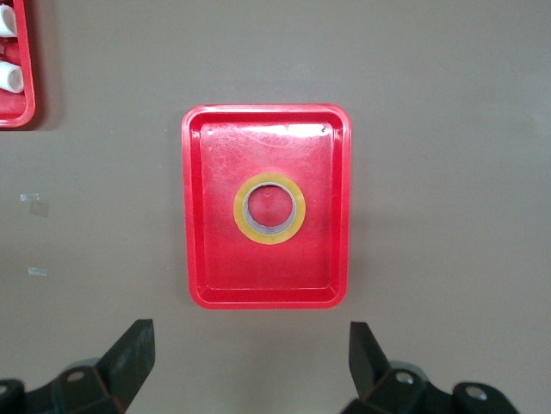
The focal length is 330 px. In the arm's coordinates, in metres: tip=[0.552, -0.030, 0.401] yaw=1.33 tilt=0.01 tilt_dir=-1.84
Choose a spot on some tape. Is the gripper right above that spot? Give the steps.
Tape: pixel (264, 235)
Where the gripper would land: (271, 216)
Error right in the image ~ -0.009 m
Error up in the image ~ -0.023 m
Image right, in the arm's axes = (cos(yaw), sin(yaw)) = (cos(1.33), sin(1.33)) = (0.238, 0.971)
Image up, in the arm's axes = (-sin(yaw), cos(yaw)) = (-0.971, 0.238)
Move = error right * image right + error up * image up = -0.009 * (0.238, 0.971) + (-0.023) * (-0.971, 0.238) = (0.020, -0.014) m
New position = tip + move = (0.552, -0.030) + (0.020, -0.014) = (0.572, -0.044) m
Length of the move = sqrt(0.020**2 + (-0.014)**2) = 0.024 m
Lined up (within 0.02 m)? 0.024 >= 0.02, so no
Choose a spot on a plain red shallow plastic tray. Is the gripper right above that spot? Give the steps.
Plain red shallow plastic tray: pixel (267, 167)
Where the gripper would land: (271, 216)
Error right in the image ~ -0.005 m
Error up in the image ~ 0.081 m
Image right, in the arm's axes = (cos(yaw), sin(yaw)) = (cos(1.33), sin(1.33)) = (0.238, 0.971)
Image up, in the arm's axes = (-sin(yaw), cos(yaw)) = (-0.971, 0.238)
Move = error right * image right + error up * image up = -0.005 * (0.238, 0.971) + 0.081 * (-0.971, 0.238) = (-0.080, 0.014) m
New position = tip + move = (0.552, -0.030) + (-0.080, 0.014) = (0.472, -0.016) m
Length of the move = sqrt((-0.080)**2 + 0.014**2) = 0.081 m
Lined up (within 0.02 m)? 0.081 >= 0.02, so no
